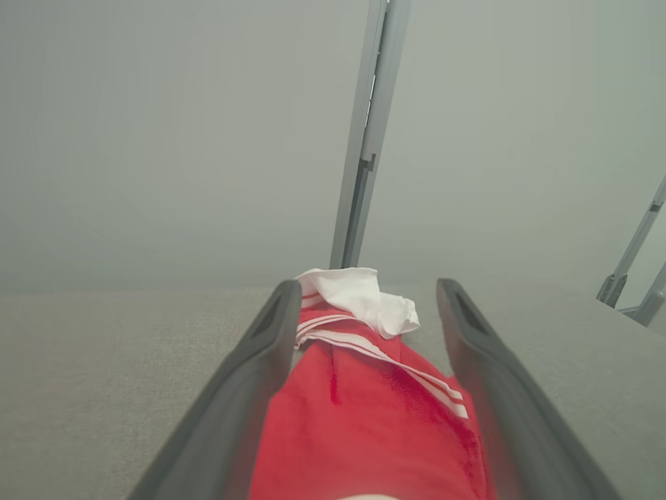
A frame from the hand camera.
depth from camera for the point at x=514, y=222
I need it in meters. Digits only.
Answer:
0.828
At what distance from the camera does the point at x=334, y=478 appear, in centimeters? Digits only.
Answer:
18.0
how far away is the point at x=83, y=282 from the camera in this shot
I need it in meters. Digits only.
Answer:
0.602
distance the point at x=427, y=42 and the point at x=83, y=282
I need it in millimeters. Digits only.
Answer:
718
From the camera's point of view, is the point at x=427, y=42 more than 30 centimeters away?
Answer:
Yes.
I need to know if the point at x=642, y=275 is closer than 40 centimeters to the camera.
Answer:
No.
